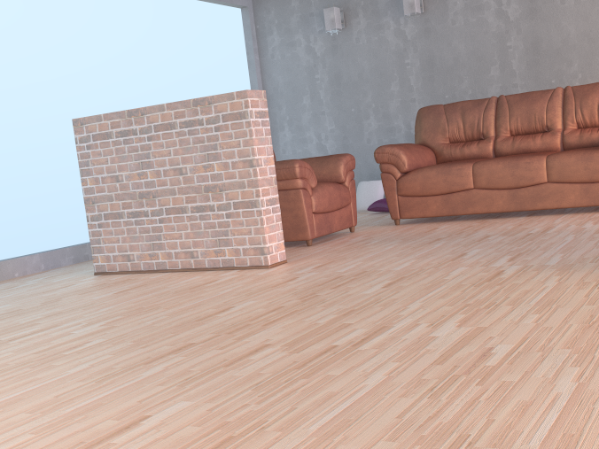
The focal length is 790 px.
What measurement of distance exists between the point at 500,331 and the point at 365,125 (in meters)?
5.91

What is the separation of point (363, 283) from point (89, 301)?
1513mm

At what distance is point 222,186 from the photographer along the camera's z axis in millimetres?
4777

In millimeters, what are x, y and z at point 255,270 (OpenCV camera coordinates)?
(-258, 273, 4673)

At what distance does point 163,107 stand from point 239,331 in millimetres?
2306

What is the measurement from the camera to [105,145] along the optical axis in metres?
5.20

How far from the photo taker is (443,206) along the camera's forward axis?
6.09 meters

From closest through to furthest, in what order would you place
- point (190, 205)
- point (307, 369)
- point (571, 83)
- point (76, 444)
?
point (76, 444)
point (307, 369)
point (190, 205)
point (571, 83)

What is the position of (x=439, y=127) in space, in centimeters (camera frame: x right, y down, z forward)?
(122, -84, 676)

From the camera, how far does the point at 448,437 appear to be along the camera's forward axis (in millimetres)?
1664

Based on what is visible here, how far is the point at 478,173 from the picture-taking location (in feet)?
19.4

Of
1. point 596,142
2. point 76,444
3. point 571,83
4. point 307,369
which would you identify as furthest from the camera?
point 571,83

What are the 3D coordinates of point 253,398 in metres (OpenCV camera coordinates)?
(-0.12, 0.47, 2.13)

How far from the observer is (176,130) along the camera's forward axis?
193 inches

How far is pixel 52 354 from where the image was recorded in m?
3.02

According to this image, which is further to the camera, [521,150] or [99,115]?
[521,150]

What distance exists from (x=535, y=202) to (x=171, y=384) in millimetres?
4016

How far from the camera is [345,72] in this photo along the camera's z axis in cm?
829

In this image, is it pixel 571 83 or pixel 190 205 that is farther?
pixel 571 83

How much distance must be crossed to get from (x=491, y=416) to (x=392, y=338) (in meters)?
0.85

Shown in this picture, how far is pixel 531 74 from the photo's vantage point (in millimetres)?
7314

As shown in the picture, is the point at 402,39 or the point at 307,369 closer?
the point at 307,369

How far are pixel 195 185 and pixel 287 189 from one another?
2.82 feet
